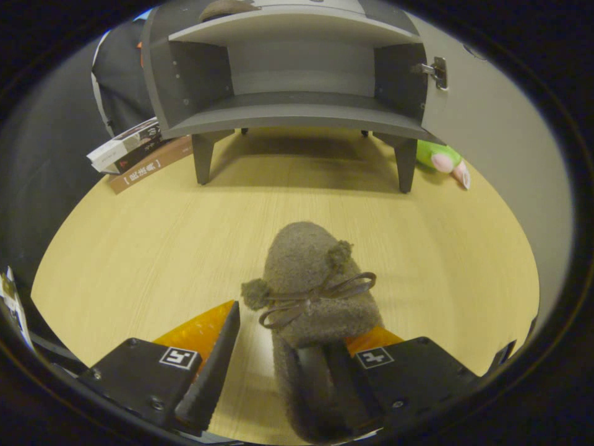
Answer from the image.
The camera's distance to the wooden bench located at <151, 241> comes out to 22.2 cm.
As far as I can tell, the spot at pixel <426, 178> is 36.9 cm from the camera.
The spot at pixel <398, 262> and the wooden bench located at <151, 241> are 32.3 cm apart.
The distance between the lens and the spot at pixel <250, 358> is 12.7 cm.
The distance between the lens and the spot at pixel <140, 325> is 13.1 cm.
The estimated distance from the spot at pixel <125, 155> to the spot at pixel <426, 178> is 67.5 cm.
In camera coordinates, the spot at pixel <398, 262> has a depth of 21.3 cm.
